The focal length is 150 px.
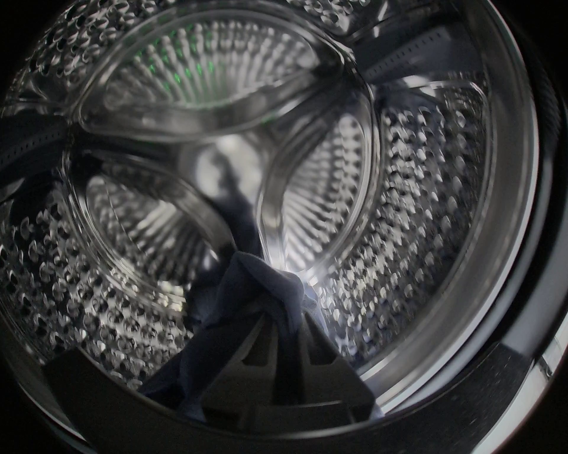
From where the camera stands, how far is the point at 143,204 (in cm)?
15.1

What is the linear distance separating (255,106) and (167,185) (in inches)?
5.26

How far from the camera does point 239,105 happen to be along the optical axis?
13.4cm

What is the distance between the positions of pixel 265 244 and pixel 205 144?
14.4 centimetres

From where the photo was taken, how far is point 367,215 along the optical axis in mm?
284

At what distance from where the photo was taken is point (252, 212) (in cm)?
18.7

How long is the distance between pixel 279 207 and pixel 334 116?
158mm

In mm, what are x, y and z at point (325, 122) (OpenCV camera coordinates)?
(58, -144, 183)

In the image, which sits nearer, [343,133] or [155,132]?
[155,132]

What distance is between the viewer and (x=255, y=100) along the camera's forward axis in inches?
5.40

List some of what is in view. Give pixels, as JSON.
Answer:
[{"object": "drum", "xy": [413, 176]}, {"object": "blue garment", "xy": [260, 290]}]

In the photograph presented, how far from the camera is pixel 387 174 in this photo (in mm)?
239

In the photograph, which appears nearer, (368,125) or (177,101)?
(177,101)

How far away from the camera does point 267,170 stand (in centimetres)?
17.4

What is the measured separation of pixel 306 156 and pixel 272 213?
3.49 inches

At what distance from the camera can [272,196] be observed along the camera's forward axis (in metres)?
0.189

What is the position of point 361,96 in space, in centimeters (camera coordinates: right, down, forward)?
(12.6, -21.2, 18.5)

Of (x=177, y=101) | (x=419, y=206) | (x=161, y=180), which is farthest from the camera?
(x=419, y=206)
